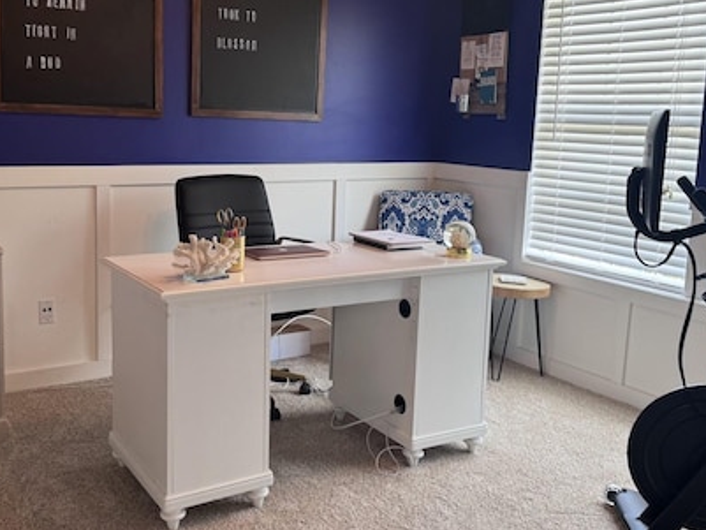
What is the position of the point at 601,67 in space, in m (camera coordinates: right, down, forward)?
(1.20, -0.96, 3.97)

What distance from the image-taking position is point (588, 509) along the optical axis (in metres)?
2.90

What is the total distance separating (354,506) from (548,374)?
1840mm

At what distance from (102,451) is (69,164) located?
1.37m

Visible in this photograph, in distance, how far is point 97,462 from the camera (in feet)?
9.95

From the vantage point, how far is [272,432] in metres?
3.39

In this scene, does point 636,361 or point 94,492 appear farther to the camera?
point 636,361

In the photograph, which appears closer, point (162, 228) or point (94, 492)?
point (94, 492)

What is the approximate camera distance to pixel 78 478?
2897mm

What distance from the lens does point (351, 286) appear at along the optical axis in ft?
9.59

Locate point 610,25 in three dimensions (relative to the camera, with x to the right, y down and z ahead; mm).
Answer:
(1227, -1148, 3906)

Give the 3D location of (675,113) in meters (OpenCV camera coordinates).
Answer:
(1.43, -0.68, 3.68)

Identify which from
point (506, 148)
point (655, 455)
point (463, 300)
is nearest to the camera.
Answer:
point (655, 455)

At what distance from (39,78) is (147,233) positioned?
0.89 meters

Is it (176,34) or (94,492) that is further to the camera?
(176,34)

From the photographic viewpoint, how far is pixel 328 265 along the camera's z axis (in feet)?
9.73

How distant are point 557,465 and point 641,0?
213cm

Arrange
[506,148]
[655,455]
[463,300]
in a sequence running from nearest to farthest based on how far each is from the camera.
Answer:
[655,455], [463,300], [506,148]

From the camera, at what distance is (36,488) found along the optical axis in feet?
9.18

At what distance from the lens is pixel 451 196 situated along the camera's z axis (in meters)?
4.65

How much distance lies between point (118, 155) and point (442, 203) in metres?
1.83

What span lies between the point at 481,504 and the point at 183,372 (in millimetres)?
1153

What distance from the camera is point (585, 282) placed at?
4090 millimetres
